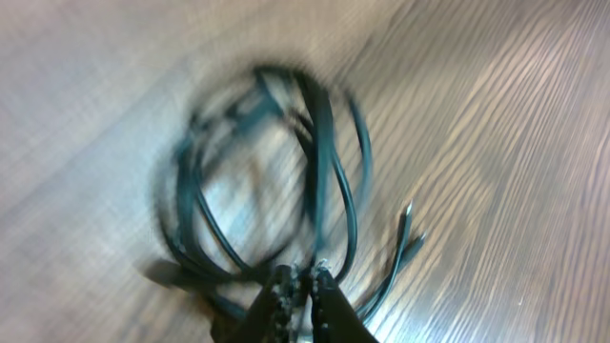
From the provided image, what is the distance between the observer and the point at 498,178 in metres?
0.309

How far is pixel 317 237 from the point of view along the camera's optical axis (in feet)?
0.796

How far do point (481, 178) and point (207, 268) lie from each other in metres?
0.264

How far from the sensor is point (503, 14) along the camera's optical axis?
14.87 inches

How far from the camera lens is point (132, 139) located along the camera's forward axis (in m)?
0.224

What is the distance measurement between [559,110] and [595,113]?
0.061 meters

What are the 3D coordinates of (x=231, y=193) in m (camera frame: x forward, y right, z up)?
(0.234, -0.056, -0.017)

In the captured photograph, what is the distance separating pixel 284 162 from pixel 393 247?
0.115 meters

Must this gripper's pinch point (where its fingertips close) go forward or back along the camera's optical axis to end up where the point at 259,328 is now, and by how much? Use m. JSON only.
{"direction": "back", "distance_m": 0.037}

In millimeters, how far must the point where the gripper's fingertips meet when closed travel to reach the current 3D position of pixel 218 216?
146

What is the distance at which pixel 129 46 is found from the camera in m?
0.241

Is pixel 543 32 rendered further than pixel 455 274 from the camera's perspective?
Yes

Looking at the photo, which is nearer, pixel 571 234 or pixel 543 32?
pixel 571 234

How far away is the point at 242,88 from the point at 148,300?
17.2 centimetres

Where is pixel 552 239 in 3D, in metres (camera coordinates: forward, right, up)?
(0.307, 0.247, -0.068)

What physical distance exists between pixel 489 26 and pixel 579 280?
293 mm

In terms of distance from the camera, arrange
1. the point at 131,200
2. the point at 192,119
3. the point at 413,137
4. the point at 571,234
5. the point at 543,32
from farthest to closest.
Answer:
the point at 543,32 > the point at 571,234 > the point at 413,137 > the point at 192,119 > the point at 131,200

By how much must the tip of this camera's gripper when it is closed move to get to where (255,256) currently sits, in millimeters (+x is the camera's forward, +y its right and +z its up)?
(132, -36, -29)

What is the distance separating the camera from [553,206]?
32.0 cm

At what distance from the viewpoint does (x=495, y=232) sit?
291 mm

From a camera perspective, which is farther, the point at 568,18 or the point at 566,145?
the point at 568,18

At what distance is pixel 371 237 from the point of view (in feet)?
0.837

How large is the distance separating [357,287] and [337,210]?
0.203ft

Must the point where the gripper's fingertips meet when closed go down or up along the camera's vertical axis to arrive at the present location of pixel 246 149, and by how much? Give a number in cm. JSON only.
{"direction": "up", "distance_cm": 5.2}

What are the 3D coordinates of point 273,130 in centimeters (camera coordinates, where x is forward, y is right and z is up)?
(25.6, -2.7, 3.4)

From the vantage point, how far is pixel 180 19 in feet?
0.848

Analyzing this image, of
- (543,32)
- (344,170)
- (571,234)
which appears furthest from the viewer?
(543,32)
